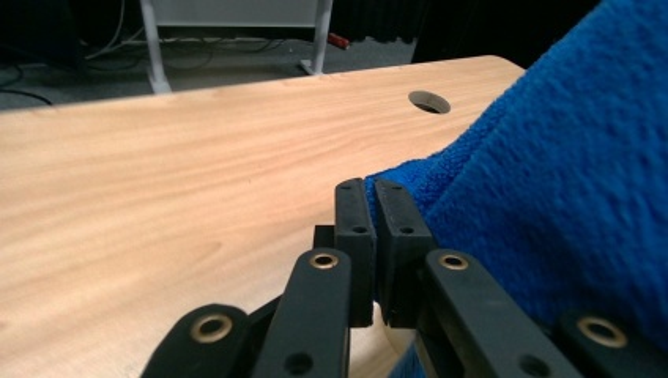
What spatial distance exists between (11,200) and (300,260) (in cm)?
22.4

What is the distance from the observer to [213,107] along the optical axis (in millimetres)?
303

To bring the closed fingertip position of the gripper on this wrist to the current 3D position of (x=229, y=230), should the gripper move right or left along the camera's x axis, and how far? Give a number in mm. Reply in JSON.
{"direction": "left", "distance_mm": 75}

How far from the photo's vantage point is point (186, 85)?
1.48 meters

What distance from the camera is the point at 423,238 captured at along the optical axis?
75 millimetres

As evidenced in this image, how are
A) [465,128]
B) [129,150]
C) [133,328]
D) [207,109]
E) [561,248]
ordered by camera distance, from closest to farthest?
[561,248] → [133,328] → [129,150] → [207,109] → [465,128]

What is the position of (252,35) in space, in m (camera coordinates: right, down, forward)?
(-0.459, -0.868, 1.919)

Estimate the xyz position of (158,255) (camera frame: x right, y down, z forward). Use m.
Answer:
(-0.099, 0.037, 0.192)

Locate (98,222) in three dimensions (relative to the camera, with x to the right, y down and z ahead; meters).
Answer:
(-0.139, 0.020, 0.200)

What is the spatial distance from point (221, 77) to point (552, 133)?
1.70 metres

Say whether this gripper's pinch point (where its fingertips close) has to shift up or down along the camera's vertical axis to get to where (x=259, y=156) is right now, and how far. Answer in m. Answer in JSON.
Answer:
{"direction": "up", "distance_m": 0.033}

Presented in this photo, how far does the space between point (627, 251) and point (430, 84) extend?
1.305 feet

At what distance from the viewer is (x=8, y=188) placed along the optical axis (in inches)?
8.10

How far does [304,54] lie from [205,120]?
1.82 meters

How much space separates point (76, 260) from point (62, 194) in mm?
54

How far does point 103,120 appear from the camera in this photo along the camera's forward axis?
265mm

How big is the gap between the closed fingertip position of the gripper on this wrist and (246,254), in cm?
11.3

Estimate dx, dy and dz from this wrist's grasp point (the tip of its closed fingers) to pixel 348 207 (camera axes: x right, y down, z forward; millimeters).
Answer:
(-6, -3, -25)

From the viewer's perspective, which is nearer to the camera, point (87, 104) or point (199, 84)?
point (87, 104)

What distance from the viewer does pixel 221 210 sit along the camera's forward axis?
0.733 feet

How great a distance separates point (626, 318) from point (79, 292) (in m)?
0.21

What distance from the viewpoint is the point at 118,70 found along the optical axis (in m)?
1.47

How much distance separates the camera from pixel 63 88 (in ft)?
4.28

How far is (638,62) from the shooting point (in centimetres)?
6.4

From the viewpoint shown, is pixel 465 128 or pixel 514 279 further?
pixel 465 128

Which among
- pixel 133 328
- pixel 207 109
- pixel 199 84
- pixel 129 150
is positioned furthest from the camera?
pixel 199 84

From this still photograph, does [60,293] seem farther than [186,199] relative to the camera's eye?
No
